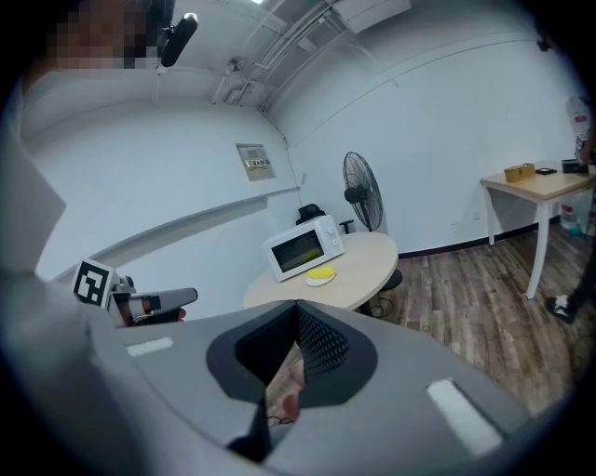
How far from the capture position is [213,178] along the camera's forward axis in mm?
1298

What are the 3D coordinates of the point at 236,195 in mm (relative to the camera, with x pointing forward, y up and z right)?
(1445, 417, -679)

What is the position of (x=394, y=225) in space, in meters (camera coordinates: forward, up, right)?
(1.586, 0.103, 1.231)

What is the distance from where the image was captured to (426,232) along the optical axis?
1.359m

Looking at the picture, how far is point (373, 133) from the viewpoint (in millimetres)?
1331

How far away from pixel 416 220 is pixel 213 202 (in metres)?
2.280

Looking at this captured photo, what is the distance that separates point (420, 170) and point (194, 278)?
2.596 metres

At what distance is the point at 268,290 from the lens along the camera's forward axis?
2.546 feet

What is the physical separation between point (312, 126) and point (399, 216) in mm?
1719

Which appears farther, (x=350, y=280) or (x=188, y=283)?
(x=188, y=283)

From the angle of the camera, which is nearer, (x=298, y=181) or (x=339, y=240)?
(x=339, y=240)

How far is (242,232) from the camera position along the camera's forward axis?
157.0 cm

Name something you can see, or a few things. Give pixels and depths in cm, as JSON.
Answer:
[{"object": "corn cob", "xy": [323, 274], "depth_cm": 64.6}, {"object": "standing fan", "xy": [359, 191], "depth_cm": 124.9}]

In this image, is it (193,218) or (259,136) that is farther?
(259,136)

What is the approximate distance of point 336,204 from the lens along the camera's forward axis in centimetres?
198.8

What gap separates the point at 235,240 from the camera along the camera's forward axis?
1492mm

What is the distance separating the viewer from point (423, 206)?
1293 millimetres

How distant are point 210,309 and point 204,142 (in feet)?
5.885
